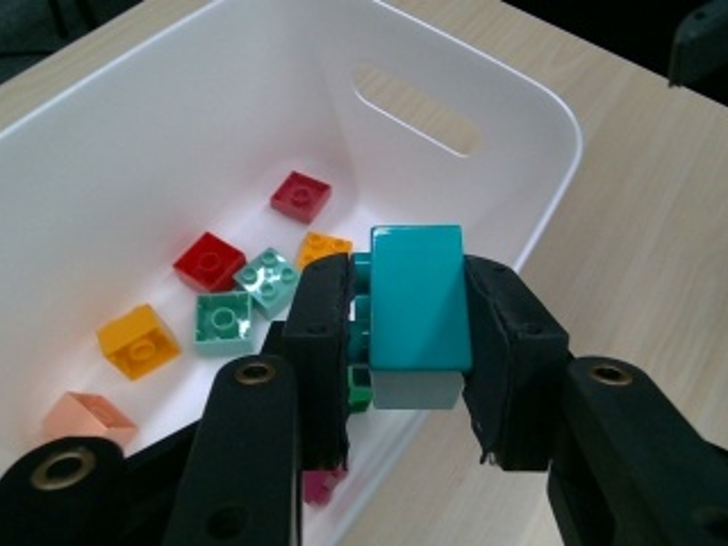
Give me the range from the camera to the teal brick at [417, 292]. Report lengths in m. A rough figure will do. About 0.09 m
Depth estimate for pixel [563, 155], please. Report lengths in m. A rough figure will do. About 0.22 m
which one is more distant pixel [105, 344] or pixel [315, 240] Pixel [315, 240]
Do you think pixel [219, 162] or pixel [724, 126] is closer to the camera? Pixel [219, 162]
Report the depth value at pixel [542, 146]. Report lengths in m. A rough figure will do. About 0.23 m
